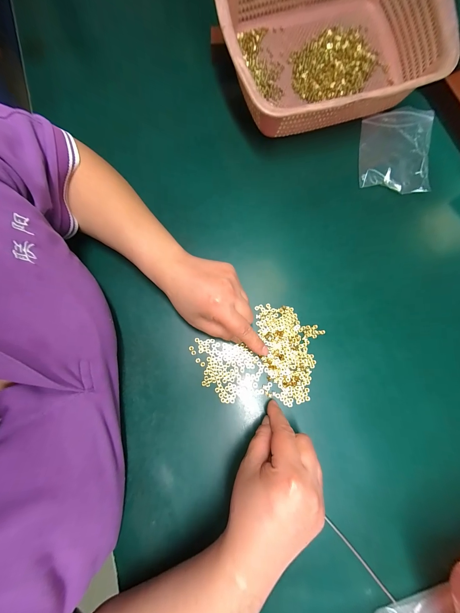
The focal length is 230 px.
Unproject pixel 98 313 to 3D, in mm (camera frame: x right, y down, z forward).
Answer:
(-132, 9, 236)

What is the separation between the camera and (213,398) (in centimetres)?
26.1

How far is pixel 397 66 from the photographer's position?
0.374 metres

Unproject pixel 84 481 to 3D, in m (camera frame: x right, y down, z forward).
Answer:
(-0.117, 0.143, 0.182)

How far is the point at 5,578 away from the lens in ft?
0.448

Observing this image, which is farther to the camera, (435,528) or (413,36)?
(413,36)

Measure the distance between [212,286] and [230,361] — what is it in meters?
0.097

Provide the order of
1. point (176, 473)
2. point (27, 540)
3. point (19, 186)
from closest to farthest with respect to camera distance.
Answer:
point (27, 540) < point (19, 186) < point (176, 473)

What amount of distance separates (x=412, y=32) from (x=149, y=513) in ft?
2.367

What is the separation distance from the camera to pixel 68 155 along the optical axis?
10.01 inches

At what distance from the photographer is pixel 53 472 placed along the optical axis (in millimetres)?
169

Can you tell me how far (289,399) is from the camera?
0.853ft

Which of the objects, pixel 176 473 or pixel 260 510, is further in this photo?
pixel 176 473

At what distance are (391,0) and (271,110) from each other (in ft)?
0.924

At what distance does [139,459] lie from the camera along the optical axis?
0.243 meters

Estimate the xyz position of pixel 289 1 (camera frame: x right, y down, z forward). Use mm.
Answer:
(92, -459, 369)

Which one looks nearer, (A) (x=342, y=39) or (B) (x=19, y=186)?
(B) (x=19, y=186)

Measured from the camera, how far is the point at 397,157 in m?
0.339

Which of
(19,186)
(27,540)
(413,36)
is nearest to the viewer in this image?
(27,540)

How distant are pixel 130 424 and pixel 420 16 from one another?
66.6 centimetres

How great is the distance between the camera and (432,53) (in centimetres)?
33.7

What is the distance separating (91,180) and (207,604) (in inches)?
15.64

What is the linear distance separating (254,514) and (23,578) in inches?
6.10
